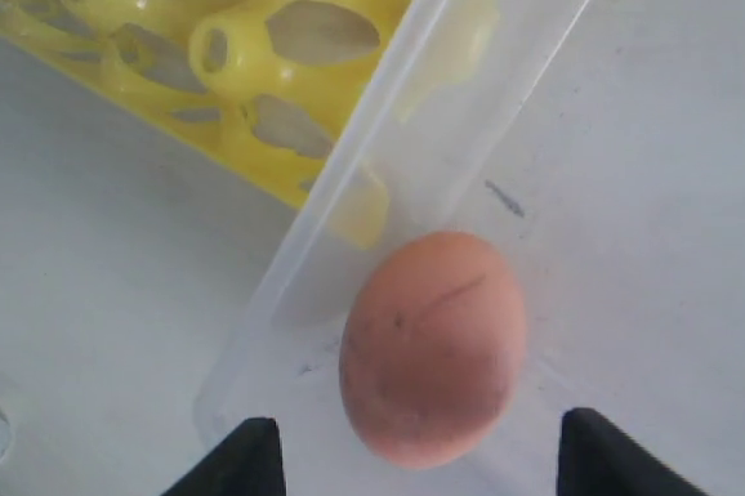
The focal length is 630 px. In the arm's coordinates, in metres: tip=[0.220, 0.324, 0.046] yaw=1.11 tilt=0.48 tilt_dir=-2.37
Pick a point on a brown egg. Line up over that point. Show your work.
Brown egg: at (433, 347)
Where the gripper would land: (461, 418)
Gap right in the image ≈ -0.007 m
Gap up in the image ≈ 0.016 m
Image right, in the arm's axes = (cos(yaw), sin(yaw)) = (cos(1.11), sin(1.11)) = (0.445, 0.896)
Image up, in the arm's axes = (-sin(yaw), cos(yaw)) = (-0.896, 0.445)
Move = gap right × image right + gap up × image up = -0.007 × (0.445, 0.896) + 0.016 × (-0.896, 0.445) = (-0.017, 0.001) m
Target = tip + move = (0.220, 0.324) + (-0.017, 0.001) = (0.203, 0.325) m
Distance to move = √((-0.017)² + 0.001²) = 0.017 m
Lined up before the move (within 0.02 m)? 0.017 < 0.02, so yes
